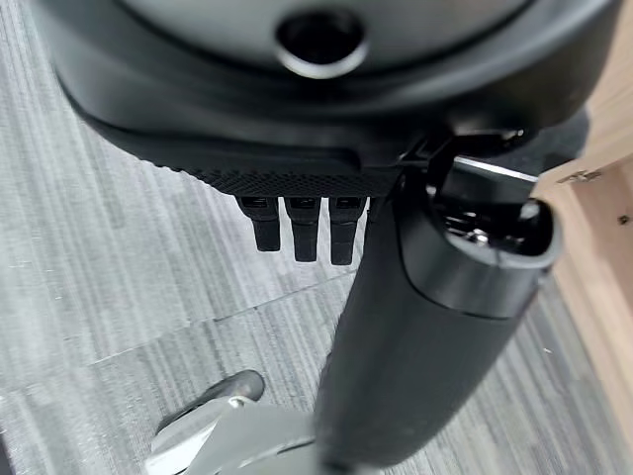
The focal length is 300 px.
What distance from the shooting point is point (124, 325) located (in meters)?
0.506

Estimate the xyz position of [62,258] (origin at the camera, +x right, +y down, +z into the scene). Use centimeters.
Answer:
(-44.6, 1.5, 49.9)

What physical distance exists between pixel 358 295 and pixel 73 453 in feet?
2.124

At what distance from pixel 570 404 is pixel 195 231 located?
90.8 centimetres

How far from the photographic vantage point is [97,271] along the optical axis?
508 millimetres

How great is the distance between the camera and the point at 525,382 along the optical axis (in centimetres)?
67.8

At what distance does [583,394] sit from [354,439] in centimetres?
91.1

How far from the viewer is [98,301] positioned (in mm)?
502

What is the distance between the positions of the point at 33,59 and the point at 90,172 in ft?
0.789

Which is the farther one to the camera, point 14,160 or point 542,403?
point 542,403

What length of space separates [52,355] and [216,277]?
10.68 inches

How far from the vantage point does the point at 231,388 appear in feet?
1.318

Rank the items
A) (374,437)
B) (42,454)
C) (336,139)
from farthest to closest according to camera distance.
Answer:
(42,454), (374,437), (336,139)

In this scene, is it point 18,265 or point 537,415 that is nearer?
point 18,265

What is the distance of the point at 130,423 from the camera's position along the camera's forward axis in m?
0.487

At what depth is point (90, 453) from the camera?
468mm

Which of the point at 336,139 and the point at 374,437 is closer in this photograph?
the point at 336,139

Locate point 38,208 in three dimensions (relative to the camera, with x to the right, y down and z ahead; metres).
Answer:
(-0.491, -0.069, 0.501)

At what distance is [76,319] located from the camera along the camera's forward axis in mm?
491

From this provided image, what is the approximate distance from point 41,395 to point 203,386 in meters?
0.241

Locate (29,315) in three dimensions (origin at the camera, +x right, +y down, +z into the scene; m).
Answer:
(-0.483, 0.105, 0.476)

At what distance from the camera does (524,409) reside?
0.667 m

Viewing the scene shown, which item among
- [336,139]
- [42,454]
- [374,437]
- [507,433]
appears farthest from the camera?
[507,433]
